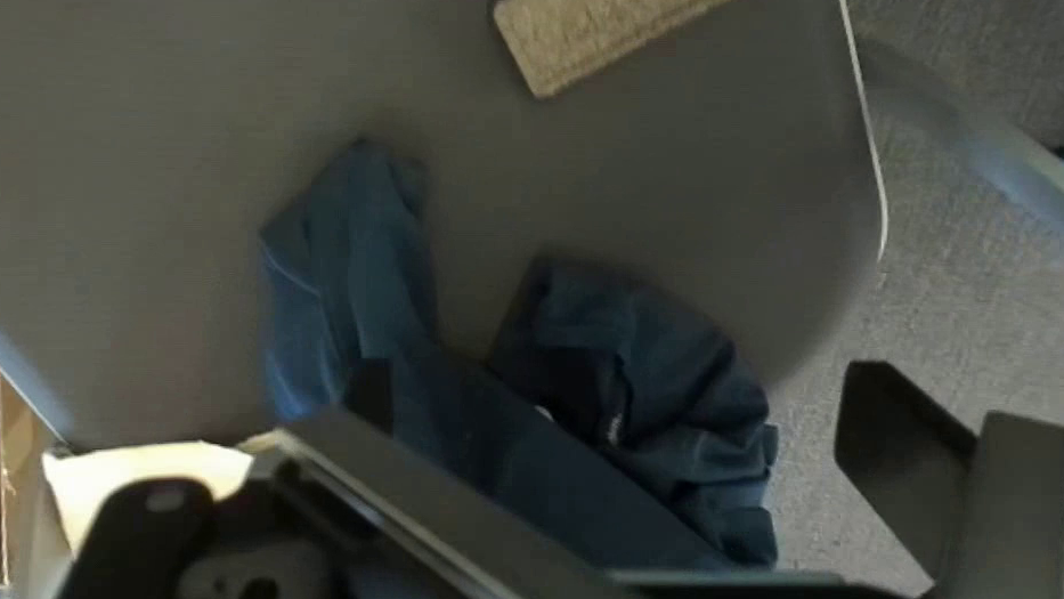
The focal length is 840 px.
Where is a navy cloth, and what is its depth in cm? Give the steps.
Location: (632, 470)
Edges: (262, 250), (764, 484)
Size in pixels = sqrt((764 - 262)**2 + (484 - 250)**2) = 554 px
Physical size ~ 29.2 cm
Depth = focal length * physical size / size in pixels = 840 * 29.2 / 554 = 44.3 cm
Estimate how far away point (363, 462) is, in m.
0.109
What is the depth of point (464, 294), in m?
0.438
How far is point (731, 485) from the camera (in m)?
0.442
